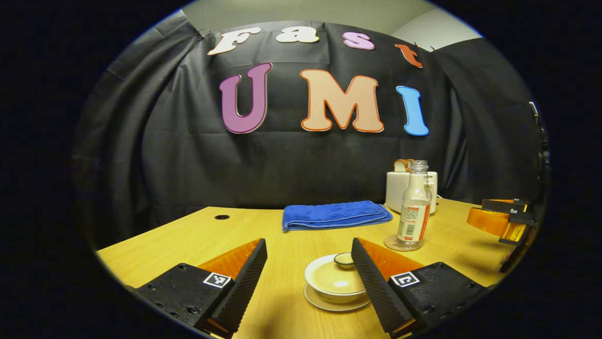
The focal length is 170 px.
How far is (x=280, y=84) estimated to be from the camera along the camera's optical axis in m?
0.614

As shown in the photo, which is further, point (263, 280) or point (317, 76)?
point (317, 76)

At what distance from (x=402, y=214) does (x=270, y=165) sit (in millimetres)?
516

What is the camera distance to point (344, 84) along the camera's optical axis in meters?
0.608

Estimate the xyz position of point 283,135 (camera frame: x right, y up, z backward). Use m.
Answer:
(-0.069, 0.153, -0.628)

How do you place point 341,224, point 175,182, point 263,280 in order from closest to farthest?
point 263,280, point 341,224, point 175,182

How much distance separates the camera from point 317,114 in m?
0.612

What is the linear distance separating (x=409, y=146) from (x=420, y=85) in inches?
16.64

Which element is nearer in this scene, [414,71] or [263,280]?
[263,280]

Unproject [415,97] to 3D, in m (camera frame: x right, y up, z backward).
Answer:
(0.568, 0.414, -0.584)

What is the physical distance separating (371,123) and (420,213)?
504 millimetres

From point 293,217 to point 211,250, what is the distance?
0.881 ft

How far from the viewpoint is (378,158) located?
616 mm

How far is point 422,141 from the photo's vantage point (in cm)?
59.3

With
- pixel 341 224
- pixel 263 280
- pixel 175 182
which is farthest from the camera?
pixel 175 182

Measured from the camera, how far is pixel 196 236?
31.1 cm

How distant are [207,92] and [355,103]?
0.679 metres

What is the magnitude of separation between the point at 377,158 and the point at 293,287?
1.979ft

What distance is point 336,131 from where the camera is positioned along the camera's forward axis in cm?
62.1

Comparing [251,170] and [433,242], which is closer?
[433,242]

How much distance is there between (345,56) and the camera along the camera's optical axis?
0.610m

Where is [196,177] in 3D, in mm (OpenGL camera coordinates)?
(-456, -39, -603)

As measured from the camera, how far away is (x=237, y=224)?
45.3cm
